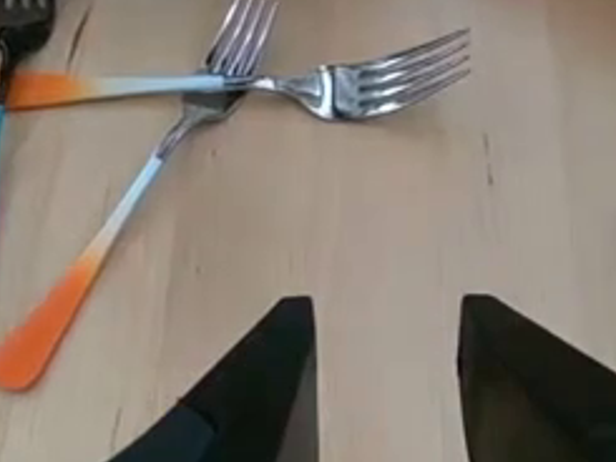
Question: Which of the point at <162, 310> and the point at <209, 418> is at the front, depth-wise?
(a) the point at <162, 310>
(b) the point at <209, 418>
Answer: b

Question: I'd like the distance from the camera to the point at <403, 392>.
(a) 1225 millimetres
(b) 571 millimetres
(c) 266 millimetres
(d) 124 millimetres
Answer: c

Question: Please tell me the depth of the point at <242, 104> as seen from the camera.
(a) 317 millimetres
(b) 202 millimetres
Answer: a

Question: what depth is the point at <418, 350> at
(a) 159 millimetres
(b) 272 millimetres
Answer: b

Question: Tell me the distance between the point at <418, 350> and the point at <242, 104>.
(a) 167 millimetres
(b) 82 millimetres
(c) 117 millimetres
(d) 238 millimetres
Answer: c

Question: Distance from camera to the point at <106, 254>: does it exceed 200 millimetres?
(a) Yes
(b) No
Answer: a

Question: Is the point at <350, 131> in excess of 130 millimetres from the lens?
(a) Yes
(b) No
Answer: a

